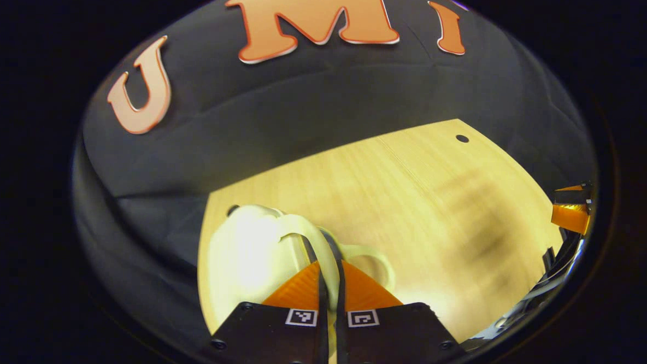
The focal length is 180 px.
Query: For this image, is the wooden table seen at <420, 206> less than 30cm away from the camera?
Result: Nope.
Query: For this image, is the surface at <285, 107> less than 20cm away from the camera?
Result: Nope.
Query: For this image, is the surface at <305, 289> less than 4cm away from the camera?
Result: Nope.
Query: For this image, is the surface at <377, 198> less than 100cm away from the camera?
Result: Yep.
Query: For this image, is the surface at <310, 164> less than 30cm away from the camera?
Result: Nope.
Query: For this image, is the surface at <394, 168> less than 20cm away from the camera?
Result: Nope.
